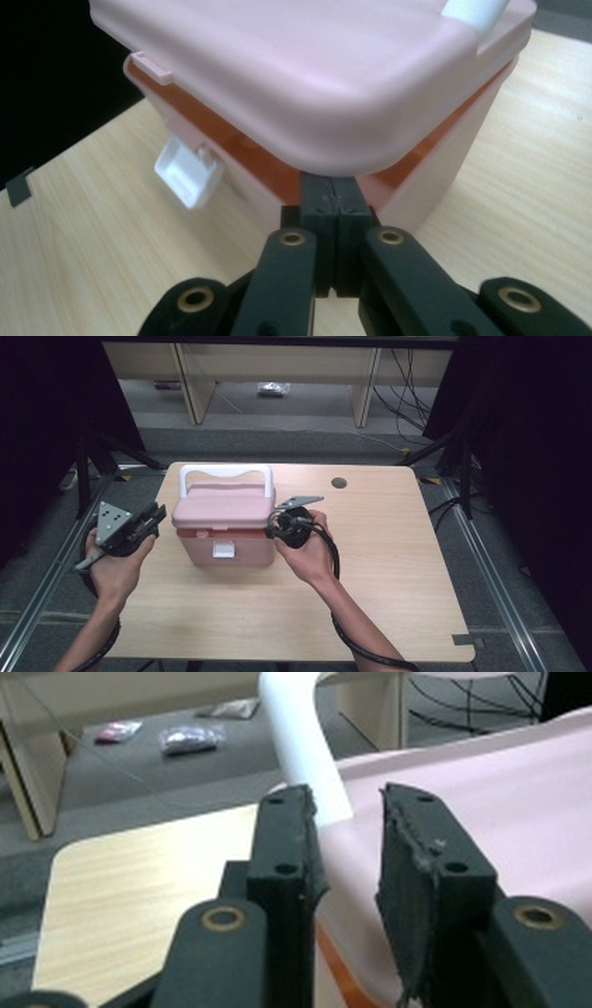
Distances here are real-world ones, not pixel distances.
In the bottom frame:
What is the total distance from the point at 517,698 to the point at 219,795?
1085 mm

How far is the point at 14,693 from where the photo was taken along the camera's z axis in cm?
143.5

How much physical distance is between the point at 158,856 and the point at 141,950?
0.11 metres

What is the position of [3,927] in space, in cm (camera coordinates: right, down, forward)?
(-70.5, 20.9, 135.3)

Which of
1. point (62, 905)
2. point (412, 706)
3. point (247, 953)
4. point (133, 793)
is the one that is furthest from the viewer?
point (412, 706)

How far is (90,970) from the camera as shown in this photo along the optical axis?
1.218 feet

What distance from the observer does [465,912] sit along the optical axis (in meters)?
0.08

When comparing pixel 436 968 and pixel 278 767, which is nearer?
pixel 436 968

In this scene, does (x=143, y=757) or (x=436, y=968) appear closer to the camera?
(x=436, y=968)

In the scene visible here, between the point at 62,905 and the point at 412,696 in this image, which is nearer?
the point at 62,905

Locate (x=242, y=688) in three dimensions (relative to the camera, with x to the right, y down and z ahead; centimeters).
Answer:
(-15.7, -44.7, 159.7)

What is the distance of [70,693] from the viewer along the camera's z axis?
147.5cm

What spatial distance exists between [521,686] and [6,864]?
1718 mm

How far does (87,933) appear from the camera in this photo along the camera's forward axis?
1.318 feet

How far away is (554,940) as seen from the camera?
6.6 centimetres

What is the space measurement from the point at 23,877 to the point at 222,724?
1.07m

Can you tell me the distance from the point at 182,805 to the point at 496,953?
5.773 ft

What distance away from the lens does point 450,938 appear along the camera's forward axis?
77 mm

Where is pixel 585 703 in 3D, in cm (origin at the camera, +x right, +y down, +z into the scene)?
(79.4, -37.3, 147.0)

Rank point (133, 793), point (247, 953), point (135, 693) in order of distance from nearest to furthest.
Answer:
point (247, 953)
point (135, 693)
point (133, 793)

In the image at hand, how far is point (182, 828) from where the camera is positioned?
507 millimetres

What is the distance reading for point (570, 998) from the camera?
0.187 ft

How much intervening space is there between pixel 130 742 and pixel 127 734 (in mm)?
59
